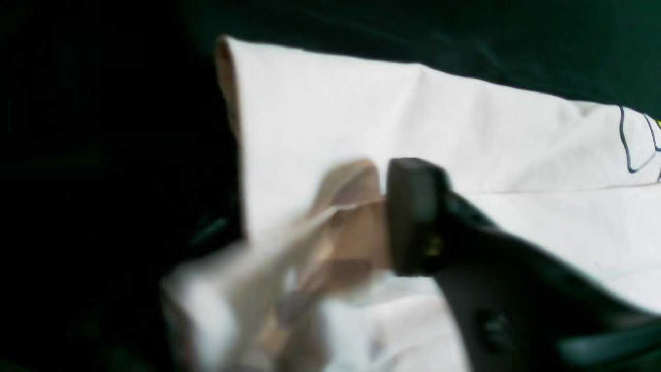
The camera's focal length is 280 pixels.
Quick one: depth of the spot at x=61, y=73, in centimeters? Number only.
8.7
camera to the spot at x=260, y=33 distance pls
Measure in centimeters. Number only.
10.1
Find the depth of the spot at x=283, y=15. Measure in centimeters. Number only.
10.3
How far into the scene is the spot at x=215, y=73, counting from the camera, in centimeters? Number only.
9.6
